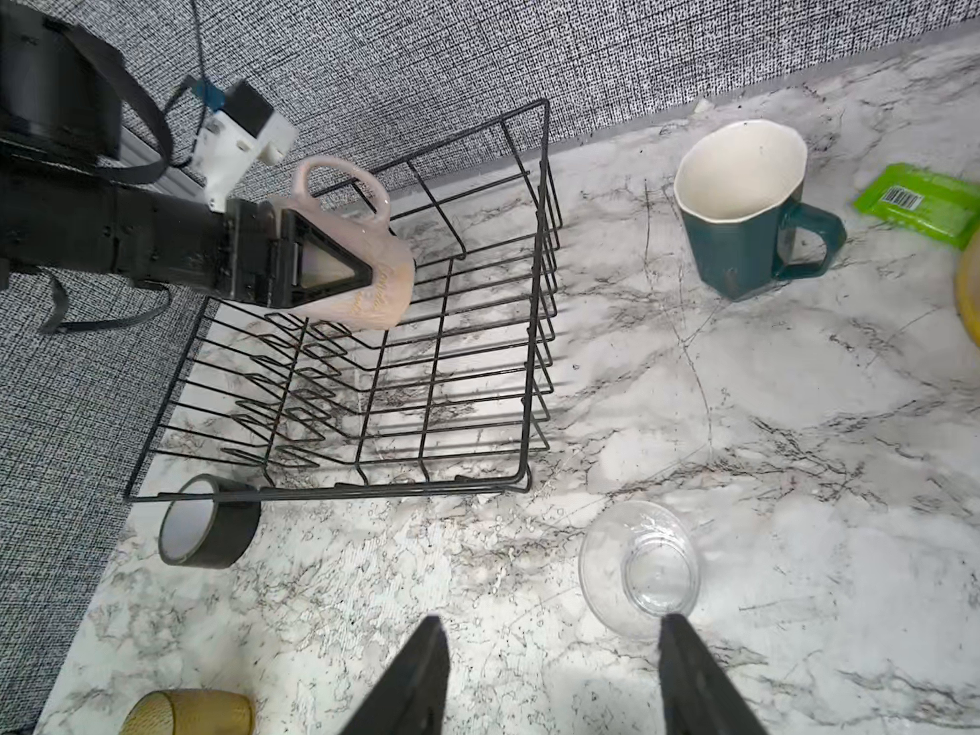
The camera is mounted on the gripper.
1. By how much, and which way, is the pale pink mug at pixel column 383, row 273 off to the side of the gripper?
I'd say 14.4 centimetres to the left.
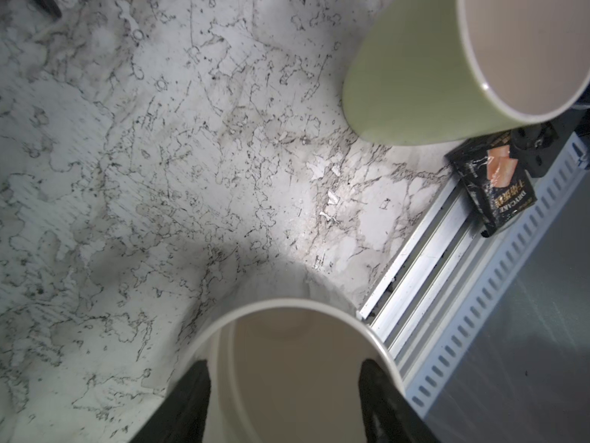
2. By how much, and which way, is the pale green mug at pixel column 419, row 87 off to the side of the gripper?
I'd say 5.9 centimetres to the right.
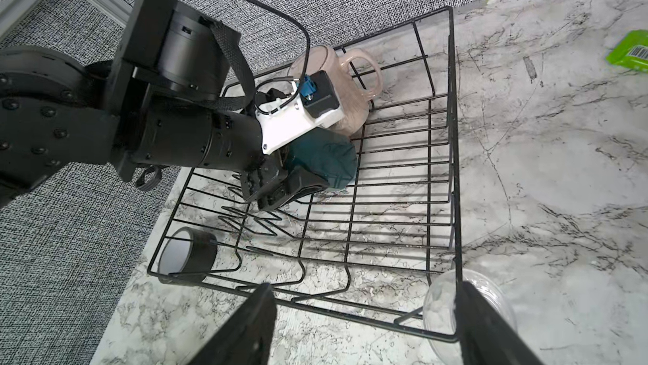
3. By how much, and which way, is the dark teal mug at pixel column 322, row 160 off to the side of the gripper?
I'd say 5.2 centimetres to the left.
